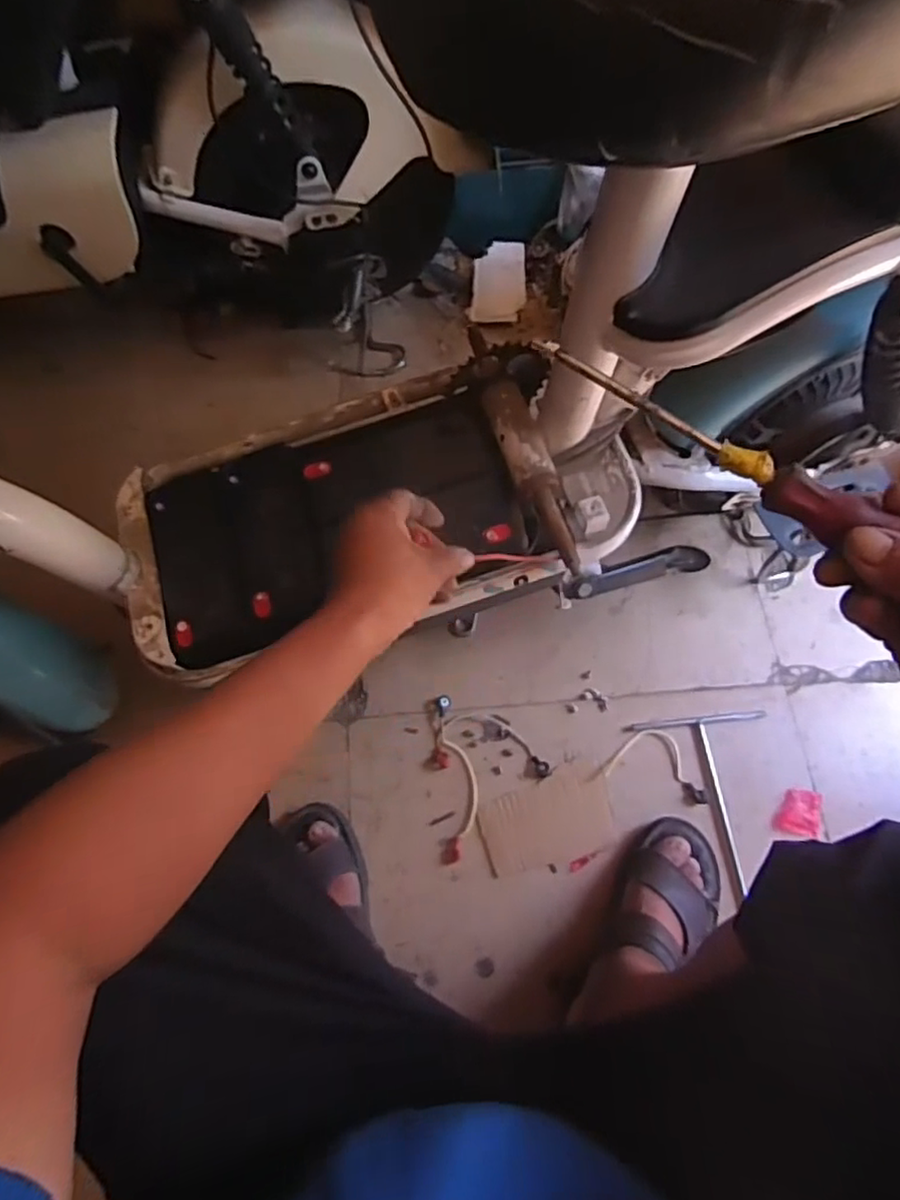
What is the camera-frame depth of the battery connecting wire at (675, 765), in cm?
82.0
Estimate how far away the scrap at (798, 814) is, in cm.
80.2
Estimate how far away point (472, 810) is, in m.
0.80
